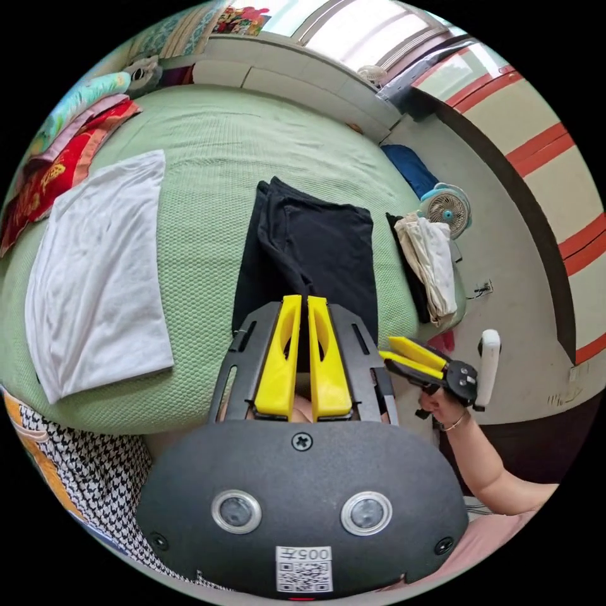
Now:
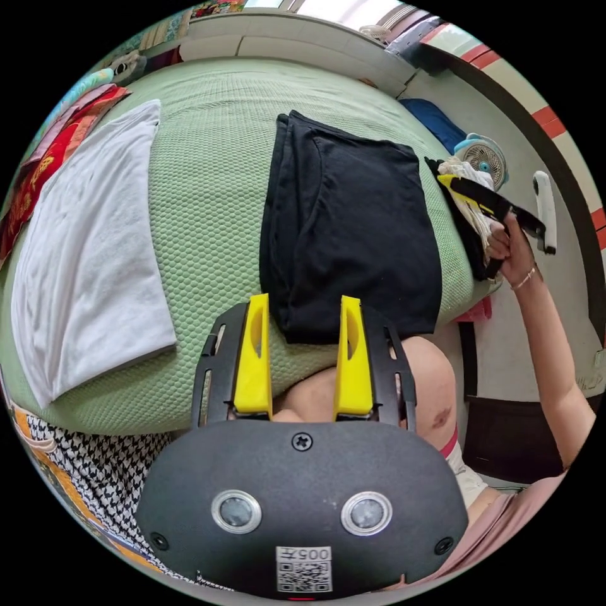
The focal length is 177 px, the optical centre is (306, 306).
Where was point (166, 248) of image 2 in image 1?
[168, 298]
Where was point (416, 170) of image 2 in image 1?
[370, 231]
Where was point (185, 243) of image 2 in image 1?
[182, 296]
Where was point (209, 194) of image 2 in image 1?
[200, 260]
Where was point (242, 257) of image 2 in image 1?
[220, 310]
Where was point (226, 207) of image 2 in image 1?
[212, 272]
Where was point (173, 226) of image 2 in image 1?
[174, 283]
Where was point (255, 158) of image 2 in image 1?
[235, 229]
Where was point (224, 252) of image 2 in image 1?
[209, 306]
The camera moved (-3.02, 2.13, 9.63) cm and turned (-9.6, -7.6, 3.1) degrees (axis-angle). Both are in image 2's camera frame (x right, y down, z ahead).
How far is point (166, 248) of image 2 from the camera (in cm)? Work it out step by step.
Same point in image 1: (168, 298)
Lens distortion: too large to triangulate
Estimated depth ≈ 14.9 cm
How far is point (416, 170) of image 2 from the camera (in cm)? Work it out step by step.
Same point in image 1: (370, 231)
Lens distortion: too large to triangulate
Estimated depth ≈ 28.4 cm
